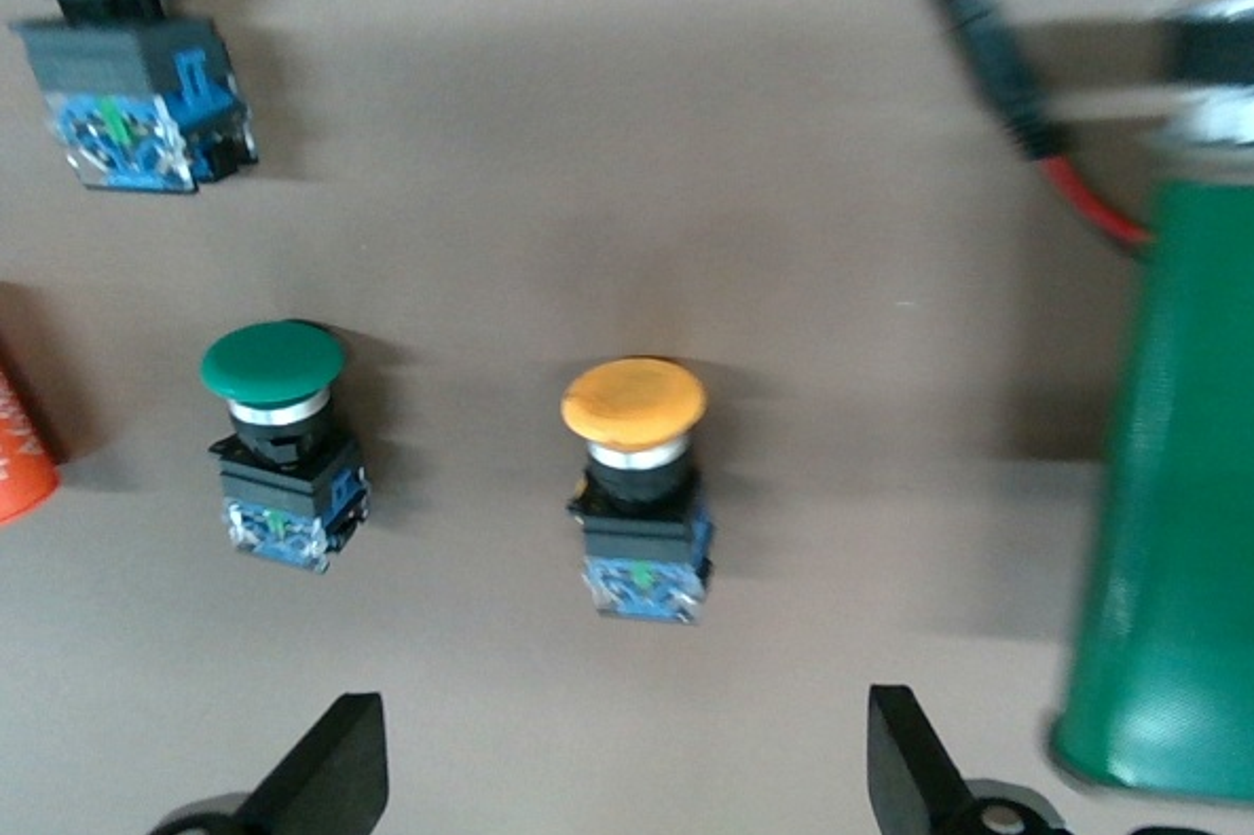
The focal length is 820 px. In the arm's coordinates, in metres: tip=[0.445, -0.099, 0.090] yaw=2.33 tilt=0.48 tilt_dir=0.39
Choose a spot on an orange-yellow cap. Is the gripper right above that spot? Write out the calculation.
Orange-yellow cap: pixel (631, 404)
Going straight down, the gripper lands at: (710, 429)
Offset right in the picture ≈ -0.018 m
Offset up in the picture ≈ 0.021 m
Picture right, in the arm's axes = (cos(yaw), sin(yaw)) = (cos(2.33), sin(2.33)) = (-0.688, 0.725)
Picture up, in the arm's axes = (-sin(yaw), cos(yaw)) = (-0.725, -0.688)
Move = offset right × picture right + offset up × picture up = -0.018 × (-0.688, 0.725) + 0.021 × (-0.725, -0.688) = (-0.003, -0.027) m
New position = tip + move = (0.445, -0.099) + (-0.003, -0.027) = (0.442, -0.126) m
Length of the move = √((-0.003)² + (-0.027)²) = 0.027 m
Lined up (within 0.02 m)? 0.027 ≥ 0.02, so no
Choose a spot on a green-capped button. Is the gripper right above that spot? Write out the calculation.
Green-capped button: pixel (265, 366)
Going straight down, the gripper lands at: (710, 429)
Offset right in the picture ≈ -0.129 m
Offset up in the picture ≈ 0.025 m
Picture right, in the arm's axes = (cos(yaw), sin(yaw)) = (cos(2.33), sin(2.33)) = (-0.688, 0.725)
Picture up, in the arm's axes = (-sin(yaw), cos(yaw)) = (-0.725, -0.688)
Move = offset right × picture right + offset up × picture up = -0.129 × (-0.688, 0.725) + 0.025 × (-0.725, -0.688) = (0.071, -0.111) m
New position = tip + move = (0.445, -0.099) + (0.071, -0.111) = (0.516, -0.210) m
Length of the move = √(0.071² + (-0.111)²) = 0.132 m
Lined up (within 0.02 m)? 0.132 ≥ 0.02, so no
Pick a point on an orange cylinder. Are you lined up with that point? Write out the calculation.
Orange cylinder: pixel (30, 478)
Going straight down, the gripper lands at: (710, 429)
Offset right in the picture ≈ -0.240 m
Offset up in the picture ≈ -0.030 m
Picture right, in the arm's axes = (cos(yaw), sin(yaw)) = (cos(2.33), sin(2.33)) = (-0.688, 0.725)
Picture up, in the arm's axes = (-sin(yaw), cos(yaw)) = (-0.725, -0.688)
Move = offset right × picture right + offset up × picture up = -0.240 × (-0.688, 0.725) + (-0.030) × (-0.725, -0.688) = (0.187, -0.153) m
New position = tip + move = (0.445, -0.099) + (0.187, -0.153) = (0.632, -0.252) m
Length of the move = √(0.187² + (-0.153)²) = 0.242 m
Lined up (within 0.02 m)? 0.242 ≥ 0.02, so no
